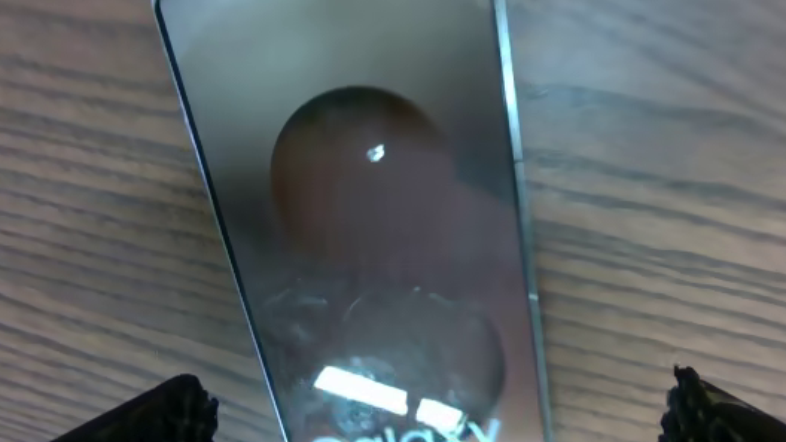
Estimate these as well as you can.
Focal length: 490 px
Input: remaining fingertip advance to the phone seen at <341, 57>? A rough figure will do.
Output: Around 5 centimeters.
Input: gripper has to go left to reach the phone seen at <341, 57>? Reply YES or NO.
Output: YES.
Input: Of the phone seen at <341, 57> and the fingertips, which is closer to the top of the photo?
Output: The phone seen at <341, 57>.
